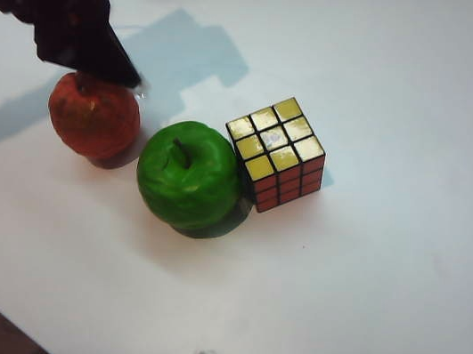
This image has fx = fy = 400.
Query: For a person standing where the camera is and facing the same way, which hand, left or right, is farther from the wrinkled orange-red fruit at x=94, y=113?
Result: right
Query: Should I tell a person facing the camera to turn to their left from the apple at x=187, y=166 to find the wrinkled orange-red fruit at x=94, y=113?
Result: no
